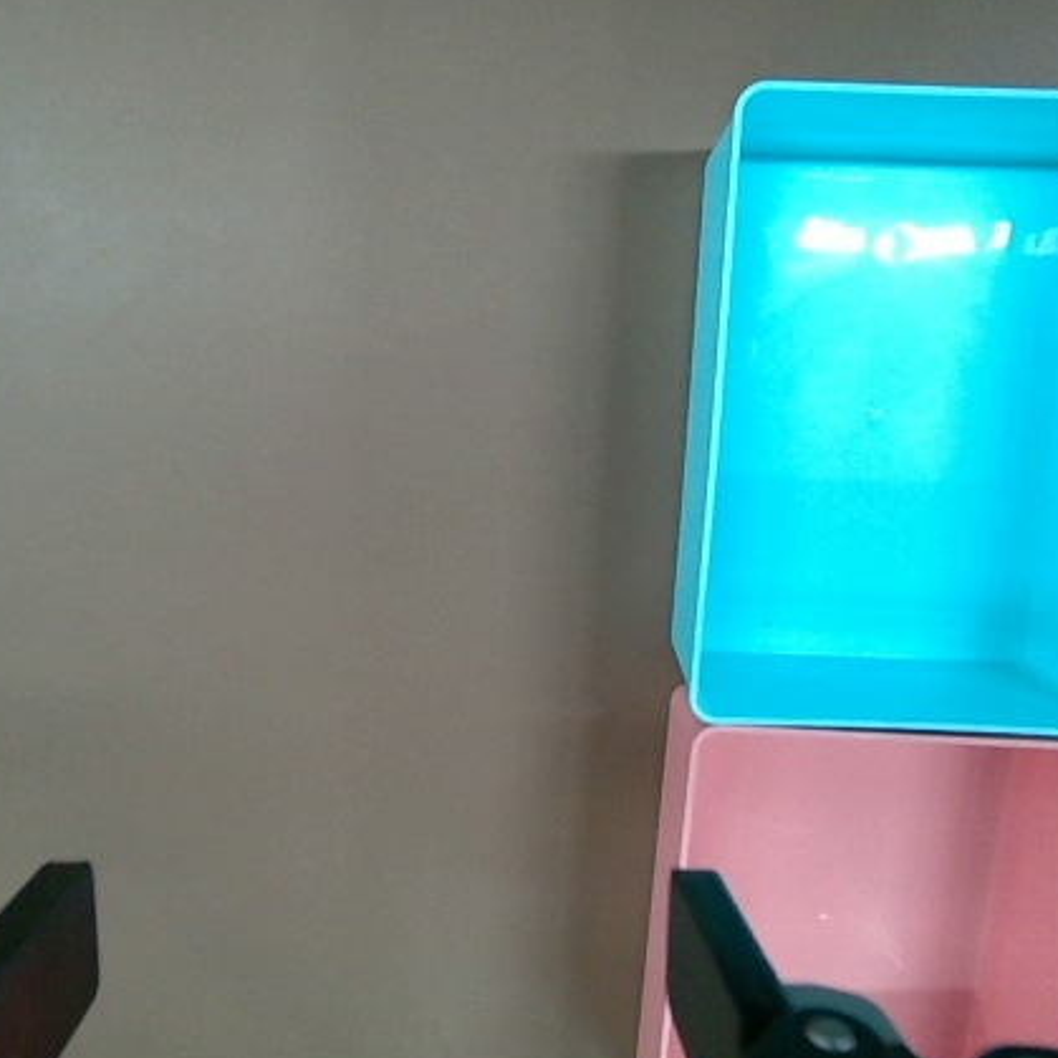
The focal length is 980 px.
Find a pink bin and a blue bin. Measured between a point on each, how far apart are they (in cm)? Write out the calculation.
Pink bin: pixel (935, 877), depth ~ 63.1 cm
Blue bin: pixel (958, 284), depth ~ 57.3 cm
Difference across the image ~ 37.2 cm
Depth difference = 63.1 - 57.3 = 5.8 cm
Straight-line distance = sqrt(difference across the image**2 + depth difference**2) = sqrt(37.2**2 + 5.8**2) = 37.6 cm
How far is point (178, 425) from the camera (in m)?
0.594
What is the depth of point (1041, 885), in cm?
58.6
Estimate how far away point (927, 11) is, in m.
0.548
